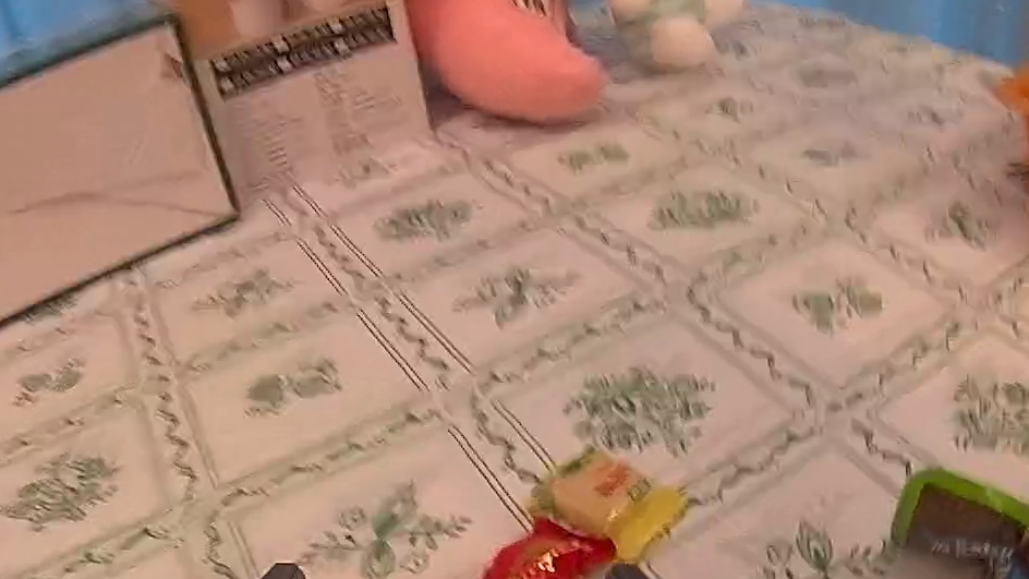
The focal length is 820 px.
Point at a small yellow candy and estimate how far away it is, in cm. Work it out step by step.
Pixel: (610, 507)
Endpoints: (556, 472), (665, 535)
Size in pixels = sqrt((665 - 556)**2 + (535 - 472)**2) = 126 px
Actual size ~ 3.8 cm
Distance from the camera = focal length * actual size / size in pixels = 820 * 3.8 / 126 = 24.7 cm
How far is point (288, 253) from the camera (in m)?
0.41
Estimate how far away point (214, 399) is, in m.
0.32
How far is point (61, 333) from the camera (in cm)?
38.5
